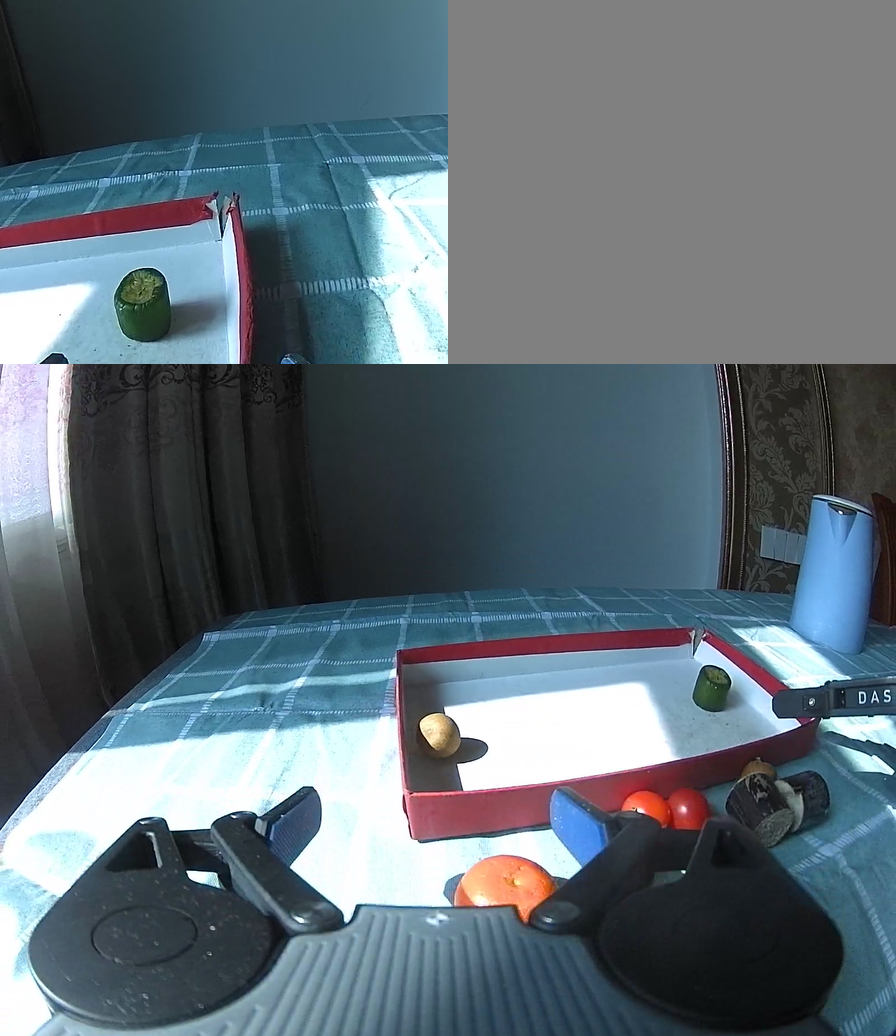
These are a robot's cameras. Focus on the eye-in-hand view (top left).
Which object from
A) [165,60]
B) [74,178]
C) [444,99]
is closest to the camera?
[74,178]

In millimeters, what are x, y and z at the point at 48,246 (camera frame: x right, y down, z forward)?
(-135, 47, 317)

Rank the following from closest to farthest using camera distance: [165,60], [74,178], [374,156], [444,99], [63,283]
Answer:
[63,283] → [374,156] → [74,178] → [444,99] → [165,60]

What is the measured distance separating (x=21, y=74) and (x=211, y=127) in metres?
0.627

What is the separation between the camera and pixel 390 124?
56.5cm

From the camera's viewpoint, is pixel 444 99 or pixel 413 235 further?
pixel 444 99

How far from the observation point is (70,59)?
3.958ft

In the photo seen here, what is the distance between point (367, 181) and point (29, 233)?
0.296m

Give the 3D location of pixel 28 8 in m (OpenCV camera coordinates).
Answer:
(-0.565, -0.549, 1.172)

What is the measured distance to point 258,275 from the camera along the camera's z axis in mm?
279

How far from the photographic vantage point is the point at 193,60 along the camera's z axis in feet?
3.662

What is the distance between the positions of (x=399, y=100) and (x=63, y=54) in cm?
92.3

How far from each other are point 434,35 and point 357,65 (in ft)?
0.671

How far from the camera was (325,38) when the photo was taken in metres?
0.990

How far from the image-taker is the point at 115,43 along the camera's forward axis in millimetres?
1154

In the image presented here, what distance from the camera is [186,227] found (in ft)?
1.045

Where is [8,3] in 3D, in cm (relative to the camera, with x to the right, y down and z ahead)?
(-64.4, -58.7, 118.1)

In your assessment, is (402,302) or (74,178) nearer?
(402,302)

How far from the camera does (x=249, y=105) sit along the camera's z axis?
3.678 ft

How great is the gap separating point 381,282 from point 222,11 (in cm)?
93.1

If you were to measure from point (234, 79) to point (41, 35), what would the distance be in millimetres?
600

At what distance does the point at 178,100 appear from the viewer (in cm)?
117.2

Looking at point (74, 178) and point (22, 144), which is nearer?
point (74, 178)
